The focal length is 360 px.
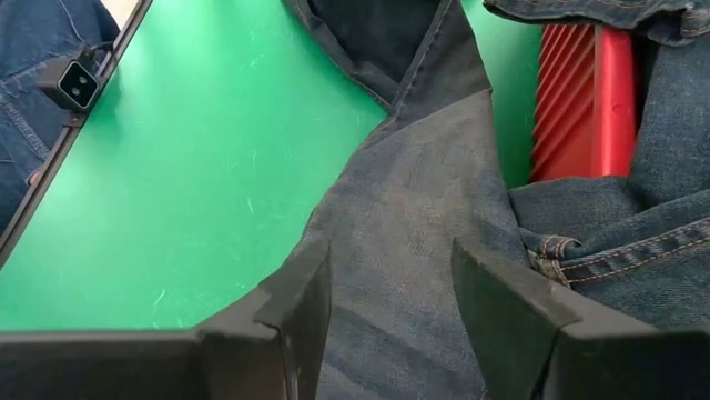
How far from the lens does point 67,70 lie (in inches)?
16.18

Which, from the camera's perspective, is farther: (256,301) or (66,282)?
(66,282)

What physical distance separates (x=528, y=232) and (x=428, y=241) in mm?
71

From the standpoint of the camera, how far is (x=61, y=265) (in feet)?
1.221

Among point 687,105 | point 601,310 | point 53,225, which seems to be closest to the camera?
point 601,310

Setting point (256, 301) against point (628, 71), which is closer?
point (256, 301)

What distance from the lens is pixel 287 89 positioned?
485 millimetres

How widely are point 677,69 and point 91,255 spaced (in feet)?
1.659

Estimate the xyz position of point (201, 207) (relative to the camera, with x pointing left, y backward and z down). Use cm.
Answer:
(17.2, -40.5, 0.8)

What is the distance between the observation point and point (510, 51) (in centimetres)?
52.9

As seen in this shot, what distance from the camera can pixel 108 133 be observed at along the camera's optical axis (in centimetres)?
44.2

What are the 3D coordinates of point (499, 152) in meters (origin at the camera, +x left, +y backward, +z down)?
(-0.180, -0.443, -0.058)

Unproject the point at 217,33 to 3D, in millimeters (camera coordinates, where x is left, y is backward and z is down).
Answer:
(199, -524, -243)

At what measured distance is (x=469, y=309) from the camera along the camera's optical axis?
0.092 meters

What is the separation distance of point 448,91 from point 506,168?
13.4 cm

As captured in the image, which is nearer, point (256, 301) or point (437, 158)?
point (256, 301)

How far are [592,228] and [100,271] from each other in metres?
0.434

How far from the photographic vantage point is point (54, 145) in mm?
432

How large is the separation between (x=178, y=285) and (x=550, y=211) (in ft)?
1.130

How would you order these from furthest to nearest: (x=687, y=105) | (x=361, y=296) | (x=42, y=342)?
1. (x=361, y=296)
2. (x=687, y=105)
3. (x=42, y=342)

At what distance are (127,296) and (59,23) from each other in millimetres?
403

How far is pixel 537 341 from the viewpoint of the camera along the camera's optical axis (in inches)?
2.50

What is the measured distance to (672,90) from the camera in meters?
0.189
